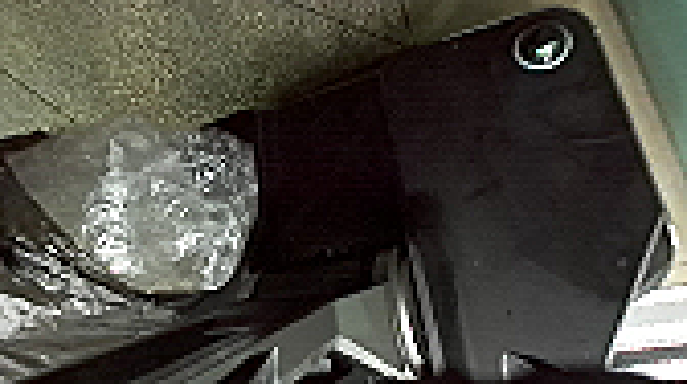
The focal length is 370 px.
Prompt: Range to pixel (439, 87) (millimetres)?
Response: Roughly 424 mm.

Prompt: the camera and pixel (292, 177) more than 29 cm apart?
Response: Yes.

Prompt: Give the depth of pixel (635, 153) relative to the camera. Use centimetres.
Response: Roughly 34.7 cm.

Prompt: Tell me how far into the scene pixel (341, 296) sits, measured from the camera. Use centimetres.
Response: Roughly 26.8 cm.

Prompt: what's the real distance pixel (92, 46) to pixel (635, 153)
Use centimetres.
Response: Roughly 114.8 cm.

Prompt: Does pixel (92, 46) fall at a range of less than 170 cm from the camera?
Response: Yes.

